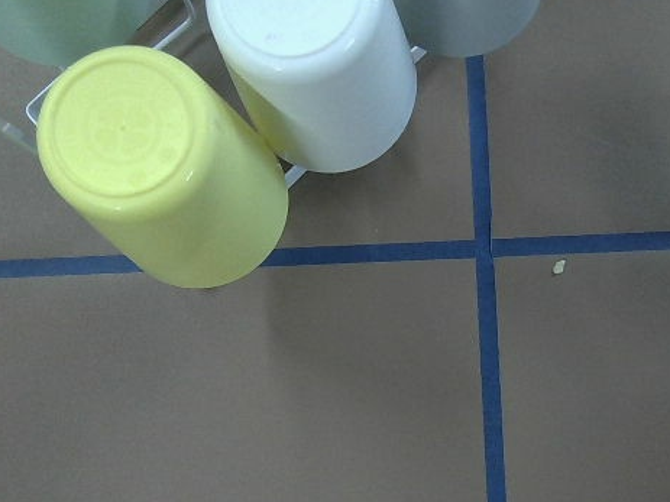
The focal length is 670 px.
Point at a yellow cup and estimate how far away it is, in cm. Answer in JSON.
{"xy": [142, 146], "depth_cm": 20.6}
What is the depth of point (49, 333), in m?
0.36
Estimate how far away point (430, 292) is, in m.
0.36
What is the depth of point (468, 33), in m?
0.28
